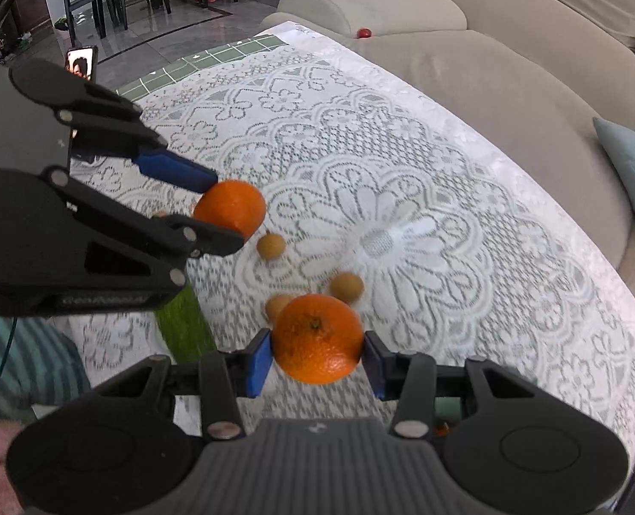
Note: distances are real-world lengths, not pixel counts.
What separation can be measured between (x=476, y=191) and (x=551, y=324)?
0.187m

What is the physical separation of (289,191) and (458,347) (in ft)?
0.760

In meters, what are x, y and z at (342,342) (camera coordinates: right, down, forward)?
(0.010, 0.035, 0.128)

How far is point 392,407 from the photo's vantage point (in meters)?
0.232

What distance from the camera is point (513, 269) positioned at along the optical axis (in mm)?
307

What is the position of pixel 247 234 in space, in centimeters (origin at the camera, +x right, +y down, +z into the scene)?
(-4.0, -1.3, 17.8)

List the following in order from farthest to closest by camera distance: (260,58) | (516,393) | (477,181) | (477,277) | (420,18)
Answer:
(420,18)
(260,58)
(477,181)
(477,277)
(516,393)

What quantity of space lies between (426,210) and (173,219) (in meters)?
0.277

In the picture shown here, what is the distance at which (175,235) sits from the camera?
120 mm

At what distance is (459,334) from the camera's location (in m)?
0.268

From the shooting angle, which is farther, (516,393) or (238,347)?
(238,347)

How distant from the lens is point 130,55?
4.982 feet

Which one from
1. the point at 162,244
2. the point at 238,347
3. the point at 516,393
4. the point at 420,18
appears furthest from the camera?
the point at 420,18

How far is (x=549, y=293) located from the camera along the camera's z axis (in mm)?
294

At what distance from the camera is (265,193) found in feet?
1.103

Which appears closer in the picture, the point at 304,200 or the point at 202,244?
the point at 202,244

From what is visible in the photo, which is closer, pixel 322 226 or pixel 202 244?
pixel 202 244

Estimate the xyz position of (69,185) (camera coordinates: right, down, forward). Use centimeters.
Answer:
(-8.6, -2.5, 8.4)

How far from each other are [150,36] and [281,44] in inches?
78.54

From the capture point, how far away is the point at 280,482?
3.9 cm

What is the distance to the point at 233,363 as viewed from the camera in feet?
0.340

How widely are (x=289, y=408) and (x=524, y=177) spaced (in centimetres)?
43.1

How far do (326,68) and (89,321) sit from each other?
519 mm
